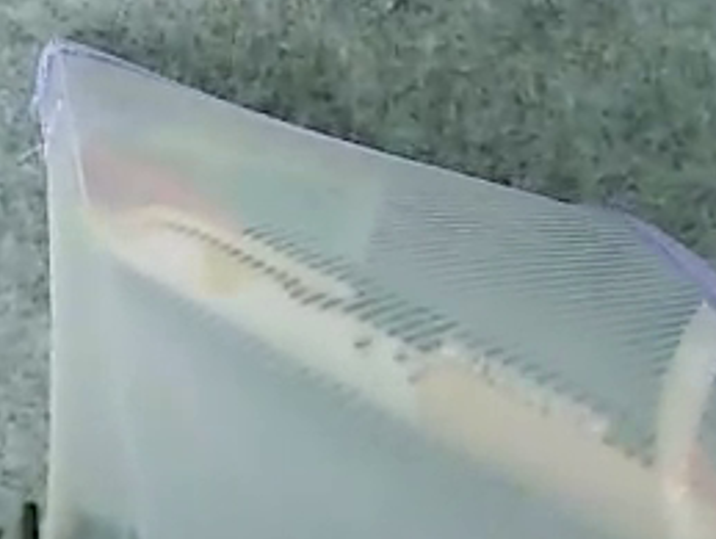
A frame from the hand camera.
Question: How far is pixel (x=601, y=200) from where the picture was taken? Tell me briefly.
Answer: About 29 cm.

Question: Range to pixel (x=711, y=280)? Tell me briefly.
Answer: 30 cm or so.

Question: Quick one: depth of pixel (x=222, y=145)? Tell me briefly.
Answer: Roughly 26 cm from the viewpoint.

